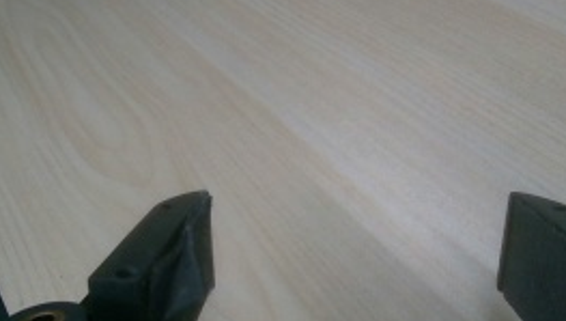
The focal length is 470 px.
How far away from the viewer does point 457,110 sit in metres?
0.144

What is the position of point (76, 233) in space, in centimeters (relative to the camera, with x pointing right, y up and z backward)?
(-7.2, -2.6, -16.8)

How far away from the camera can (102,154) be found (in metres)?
0.184

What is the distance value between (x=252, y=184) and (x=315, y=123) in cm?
2.9

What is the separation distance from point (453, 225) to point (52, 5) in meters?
0.226

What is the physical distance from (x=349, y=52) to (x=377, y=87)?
0.020 metres

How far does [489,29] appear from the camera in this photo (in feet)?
0.513

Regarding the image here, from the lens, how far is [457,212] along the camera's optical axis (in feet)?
0.421

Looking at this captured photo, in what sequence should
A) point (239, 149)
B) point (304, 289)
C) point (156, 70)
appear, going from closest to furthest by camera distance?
point (304, 289), point (239, 149), point (156, 70)

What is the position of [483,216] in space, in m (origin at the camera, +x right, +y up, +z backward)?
(0.056, -0.016, -0.125)

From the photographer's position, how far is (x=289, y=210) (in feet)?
0.478

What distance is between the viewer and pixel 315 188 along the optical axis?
14.7 cm

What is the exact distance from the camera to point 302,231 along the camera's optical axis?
141mm

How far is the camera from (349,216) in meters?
0.138

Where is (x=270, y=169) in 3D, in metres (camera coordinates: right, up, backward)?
(-0.004, -0.003, -0.156)

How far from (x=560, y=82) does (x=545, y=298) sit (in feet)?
0.279

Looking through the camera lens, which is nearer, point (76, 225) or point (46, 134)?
point (76, 225)

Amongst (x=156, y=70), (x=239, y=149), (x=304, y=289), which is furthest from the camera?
(x=156, y=70)

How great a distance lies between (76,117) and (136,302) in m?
0.154

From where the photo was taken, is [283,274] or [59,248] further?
[59,248]

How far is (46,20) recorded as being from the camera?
243mm

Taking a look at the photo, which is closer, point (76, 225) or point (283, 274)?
point (283, 274)

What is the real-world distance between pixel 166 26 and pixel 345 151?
0.108m
